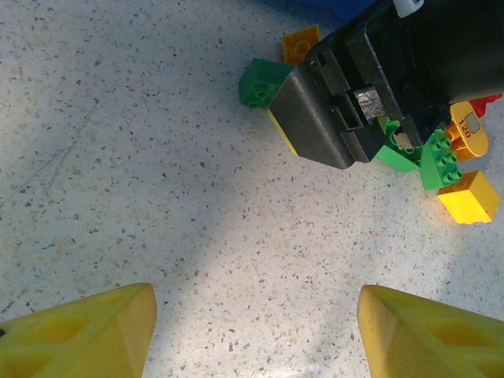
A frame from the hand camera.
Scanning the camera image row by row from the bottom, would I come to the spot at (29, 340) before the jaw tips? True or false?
True.
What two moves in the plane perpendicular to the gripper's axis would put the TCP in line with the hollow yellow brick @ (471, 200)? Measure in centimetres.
Right by 20.2cm and down by 6.7cm.
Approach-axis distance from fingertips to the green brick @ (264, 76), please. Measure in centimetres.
Around 16.4cm.
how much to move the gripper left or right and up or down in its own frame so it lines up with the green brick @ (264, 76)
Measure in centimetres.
Right by 0.5cm and up by 4.5cm.
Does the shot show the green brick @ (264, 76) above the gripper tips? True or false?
True.
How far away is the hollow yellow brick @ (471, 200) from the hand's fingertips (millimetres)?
Around 283mm.
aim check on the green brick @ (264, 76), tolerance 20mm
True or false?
False.
